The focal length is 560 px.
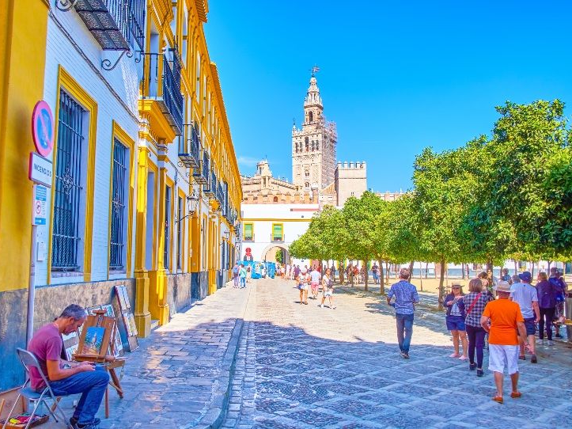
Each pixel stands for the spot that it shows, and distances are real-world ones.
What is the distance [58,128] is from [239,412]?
4131 millimetres

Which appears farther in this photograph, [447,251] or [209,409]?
[447,251]

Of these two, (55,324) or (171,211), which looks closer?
(55,324)

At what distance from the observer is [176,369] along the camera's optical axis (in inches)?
319

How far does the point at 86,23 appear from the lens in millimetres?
7401

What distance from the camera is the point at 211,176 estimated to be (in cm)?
2652

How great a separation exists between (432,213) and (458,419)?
13068mm

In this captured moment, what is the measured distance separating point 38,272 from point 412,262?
2217 cm

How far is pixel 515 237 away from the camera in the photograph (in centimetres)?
1248

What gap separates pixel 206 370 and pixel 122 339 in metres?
1.88

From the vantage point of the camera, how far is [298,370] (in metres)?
8.83

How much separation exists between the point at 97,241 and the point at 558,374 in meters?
7.71

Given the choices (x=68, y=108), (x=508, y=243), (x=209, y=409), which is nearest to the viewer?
(x=209, y=409)

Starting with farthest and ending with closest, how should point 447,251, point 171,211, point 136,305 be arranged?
point 447,251 → point 171,211 → point 136,305

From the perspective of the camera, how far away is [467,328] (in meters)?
9.11

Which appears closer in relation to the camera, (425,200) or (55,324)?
(55,324)

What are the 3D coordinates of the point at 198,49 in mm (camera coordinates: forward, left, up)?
(22190, 3495, 6566)

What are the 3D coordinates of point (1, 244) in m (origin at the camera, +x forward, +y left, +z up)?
(5.00, 2.55, -0.27)

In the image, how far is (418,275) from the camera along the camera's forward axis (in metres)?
63.7

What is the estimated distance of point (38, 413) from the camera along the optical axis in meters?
5.28

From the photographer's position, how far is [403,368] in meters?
9.22

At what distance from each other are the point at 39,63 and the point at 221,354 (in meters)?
5.69

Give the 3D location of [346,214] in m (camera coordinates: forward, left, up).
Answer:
(34.62, -3.74, 0.02)
